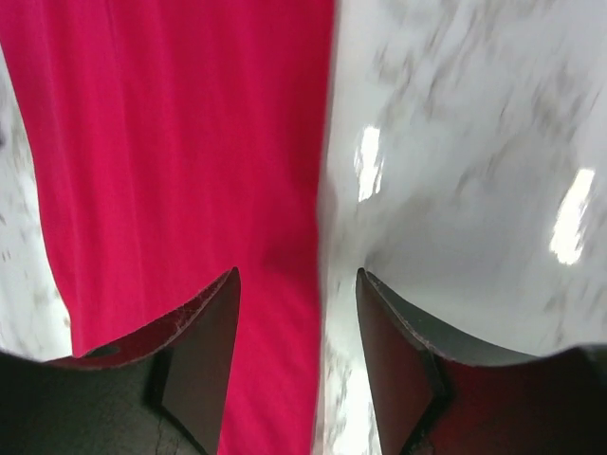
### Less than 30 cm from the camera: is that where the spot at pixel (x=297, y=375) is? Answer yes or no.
yes

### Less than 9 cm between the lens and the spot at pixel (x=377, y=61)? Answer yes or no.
no

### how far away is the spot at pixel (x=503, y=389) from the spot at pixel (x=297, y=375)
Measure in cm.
15.0

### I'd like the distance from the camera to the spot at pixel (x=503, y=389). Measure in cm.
4.6

